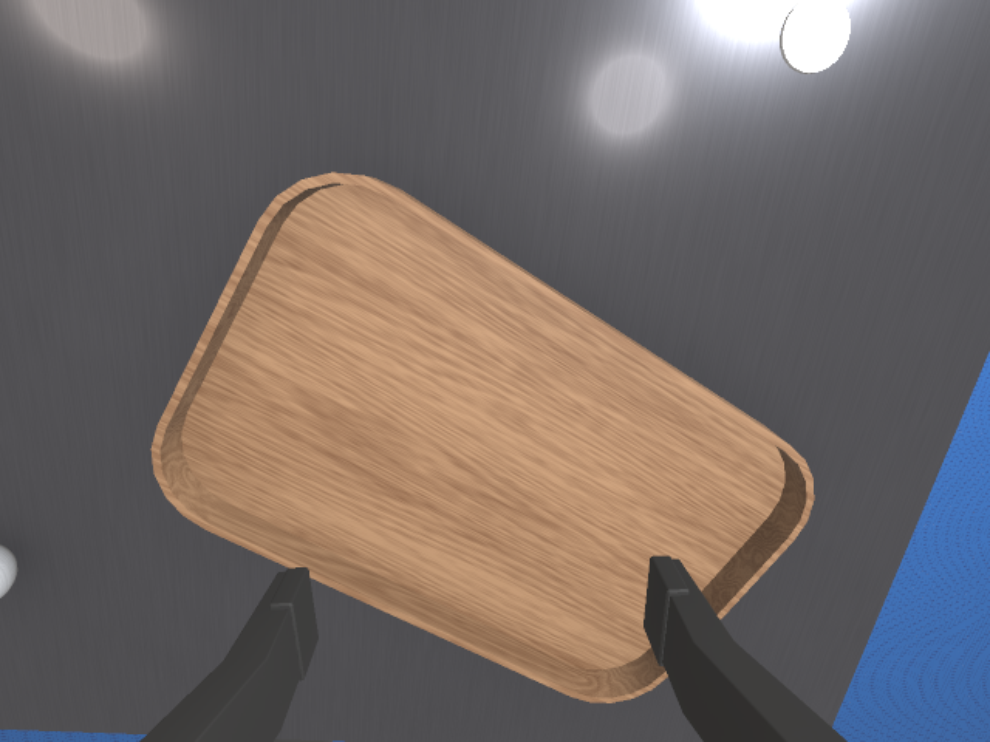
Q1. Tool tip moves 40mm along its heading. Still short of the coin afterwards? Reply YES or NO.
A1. YES.

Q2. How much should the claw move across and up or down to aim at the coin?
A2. 121mm right / 163mm up.

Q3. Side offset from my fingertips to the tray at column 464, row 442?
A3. 6mm left.

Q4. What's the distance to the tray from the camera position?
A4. 231mm.

